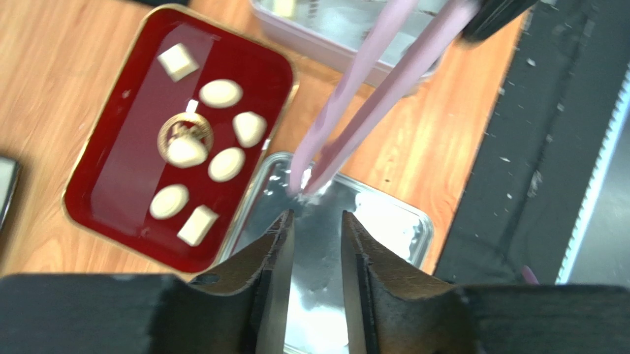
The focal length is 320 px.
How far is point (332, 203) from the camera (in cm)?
32.6
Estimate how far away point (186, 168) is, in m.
0.326
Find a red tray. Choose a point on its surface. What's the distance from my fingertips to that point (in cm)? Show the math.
Where the fingertips would meet: pixel (317, 221), depth ≈ 14.9 cm
Red tray: pixel (121, 173), depth ≈ 32.7 cm
Forward = object depth - fingertip depth = 32.7 - 14.9 = 17.8 cm
Right of the fingertips ≈ -20.3 cm
Down from the fingertips ≈ -2.6 cm
Distance = √(forward² + right² + down²) = √(17.8² + (-20.3)² + (-2.6)²) = 27.1 cm
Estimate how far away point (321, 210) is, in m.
0.326
